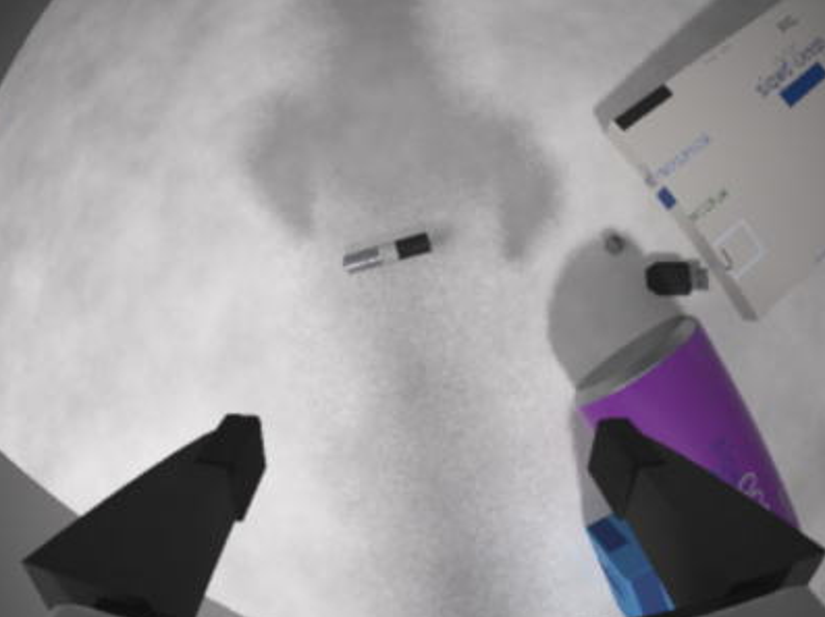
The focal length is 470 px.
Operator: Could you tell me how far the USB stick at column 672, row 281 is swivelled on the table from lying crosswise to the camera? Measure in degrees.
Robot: 0 deg
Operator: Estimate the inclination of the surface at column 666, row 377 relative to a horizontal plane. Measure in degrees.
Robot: 7 deg
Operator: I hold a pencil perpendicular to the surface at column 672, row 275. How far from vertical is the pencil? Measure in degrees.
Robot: 2 deg
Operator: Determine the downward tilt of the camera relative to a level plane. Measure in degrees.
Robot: 79 deg
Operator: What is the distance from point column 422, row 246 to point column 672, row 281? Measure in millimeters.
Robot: 128 mm
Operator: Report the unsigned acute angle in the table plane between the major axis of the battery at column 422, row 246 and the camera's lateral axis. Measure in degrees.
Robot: 14 deg
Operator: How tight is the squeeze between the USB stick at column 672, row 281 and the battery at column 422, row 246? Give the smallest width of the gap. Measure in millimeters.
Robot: 111 mm
